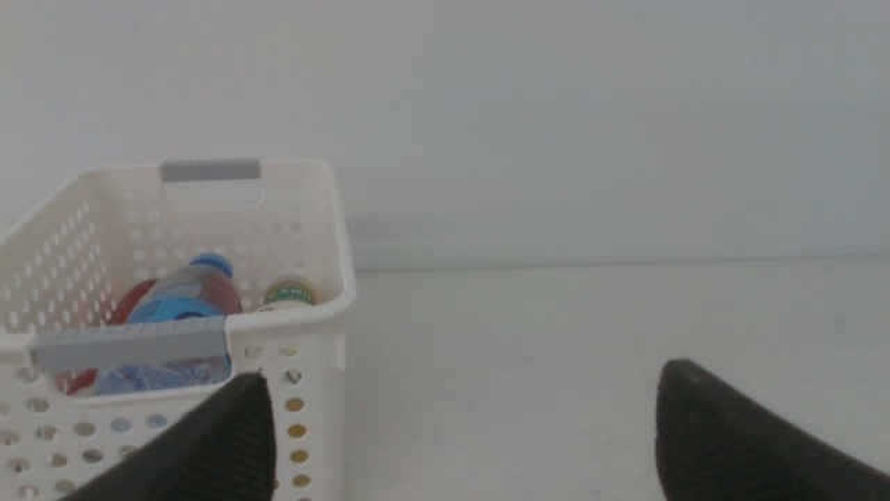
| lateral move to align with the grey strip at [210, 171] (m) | left by 0.185 |
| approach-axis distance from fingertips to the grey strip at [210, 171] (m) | 0.382 |
